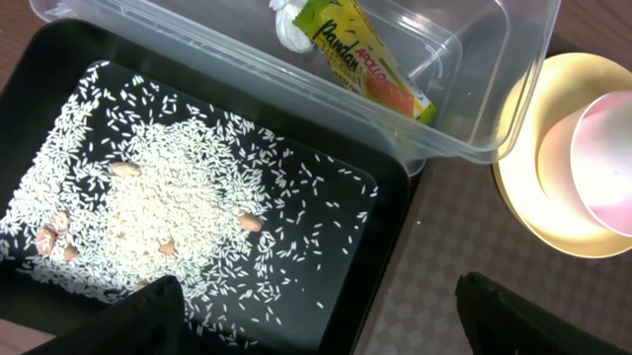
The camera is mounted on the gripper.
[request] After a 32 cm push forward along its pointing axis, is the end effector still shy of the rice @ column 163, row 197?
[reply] nope
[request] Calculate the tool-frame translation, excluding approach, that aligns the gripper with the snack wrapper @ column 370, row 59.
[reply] 4.2 cm right; 4.5 cm up
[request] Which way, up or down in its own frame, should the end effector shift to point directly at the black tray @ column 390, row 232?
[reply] down
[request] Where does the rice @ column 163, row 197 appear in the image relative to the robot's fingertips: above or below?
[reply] above
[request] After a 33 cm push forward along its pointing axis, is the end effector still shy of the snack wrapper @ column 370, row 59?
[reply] nope
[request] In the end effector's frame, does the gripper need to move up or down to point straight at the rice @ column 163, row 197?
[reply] down
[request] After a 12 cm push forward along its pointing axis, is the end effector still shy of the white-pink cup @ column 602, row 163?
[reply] yep
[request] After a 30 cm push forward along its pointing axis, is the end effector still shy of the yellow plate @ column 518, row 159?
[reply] nope
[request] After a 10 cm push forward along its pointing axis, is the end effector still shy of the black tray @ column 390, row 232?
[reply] yep
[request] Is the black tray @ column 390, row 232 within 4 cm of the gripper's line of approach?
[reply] nope
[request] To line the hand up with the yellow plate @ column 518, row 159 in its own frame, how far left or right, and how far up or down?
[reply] 18.4 cm right; 4.1 cm down
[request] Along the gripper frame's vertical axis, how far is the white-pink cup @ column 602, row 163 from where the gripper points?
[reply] 3.8 cm down
